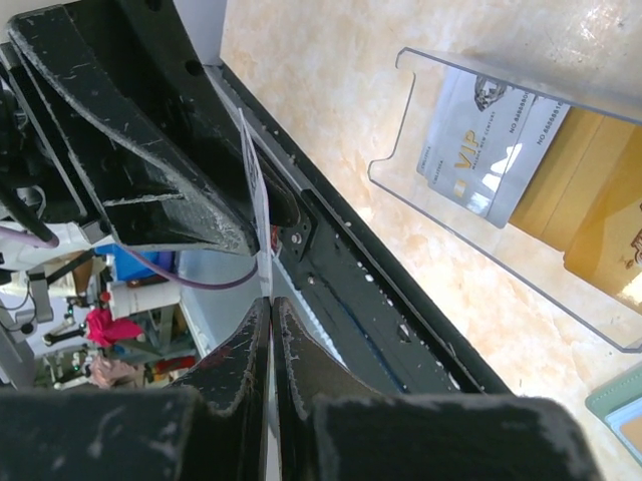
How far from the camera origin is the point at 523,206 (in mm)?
292

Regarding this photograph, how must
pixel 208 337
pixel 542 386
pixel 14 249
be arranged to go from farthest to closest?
pixel 208 337 → pixel 14 249 → pixel 542 386

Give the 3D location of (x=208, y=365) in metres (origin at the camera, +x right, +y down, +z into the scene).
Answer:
(-0.023, 0.025, 0.085)

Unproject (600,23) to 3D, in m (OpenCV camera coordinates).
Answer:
(0.153, -0.120, 0.251)

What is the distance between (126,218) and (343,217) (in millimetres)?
310

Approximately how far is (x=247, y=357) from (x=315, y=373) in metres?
0.02

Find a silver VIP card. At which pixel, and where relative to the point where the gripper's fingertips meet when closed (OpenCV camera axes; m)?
(488, 151), offset (0.123, -0.079, 0.141)

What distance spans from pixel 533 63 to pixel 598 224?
0.11m

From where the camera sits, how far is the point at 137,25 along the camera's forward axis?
0.563 feet

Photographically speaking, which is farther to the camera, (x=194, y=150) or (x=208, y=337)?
(x=208, y=337)

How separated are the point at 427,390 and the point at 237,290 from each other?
0.42m

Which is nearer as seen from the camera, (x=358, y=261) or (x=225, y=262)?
(x=358, y=261)

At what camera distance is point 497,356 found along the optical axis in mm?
339

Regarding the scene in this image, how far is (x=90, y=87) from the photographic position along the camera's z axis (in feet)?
0.49

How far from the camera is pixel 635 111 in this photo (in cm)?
24.2

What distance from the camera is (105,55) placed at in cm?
16.9

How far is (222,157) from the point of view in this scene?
0.17m

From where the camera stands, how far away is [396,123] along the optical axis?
38.6 cm
